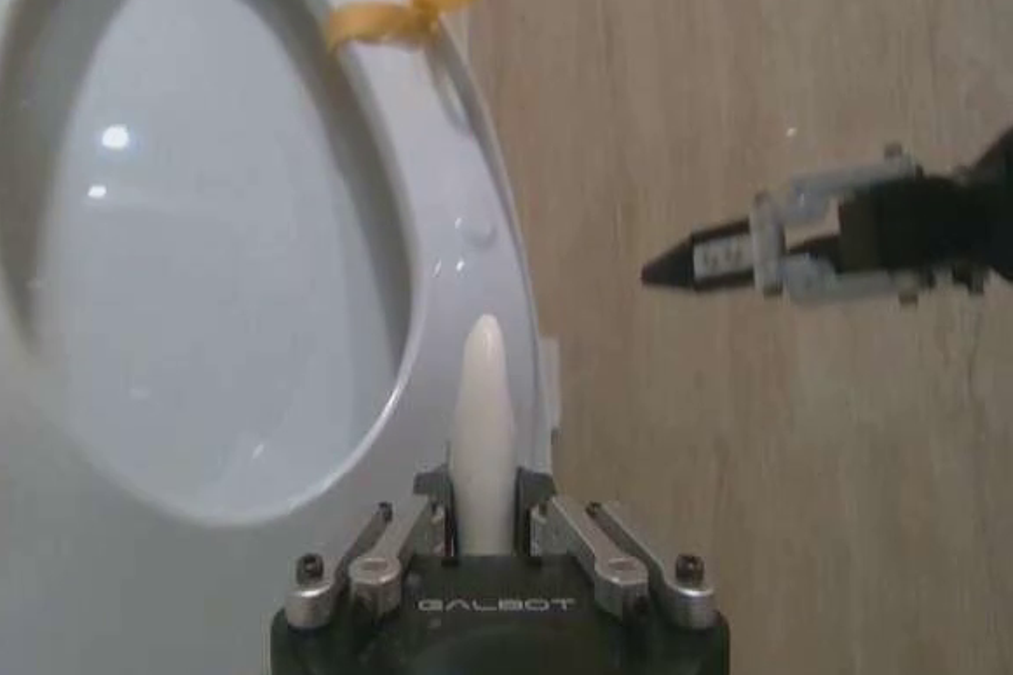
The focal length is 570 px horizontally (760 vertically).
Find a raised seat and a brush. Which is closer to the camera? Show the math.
Raised seat: at (107, 550), depth ≈ 21.7 cm
Brush: at (483, 412), depth ≈ 18.8 cm
Comparison: 18.8 < 21.7
Closer: brush
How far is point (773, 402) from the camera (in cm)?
52.4
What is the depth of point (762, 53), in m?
0.541
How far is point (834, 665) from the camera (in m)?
0.478
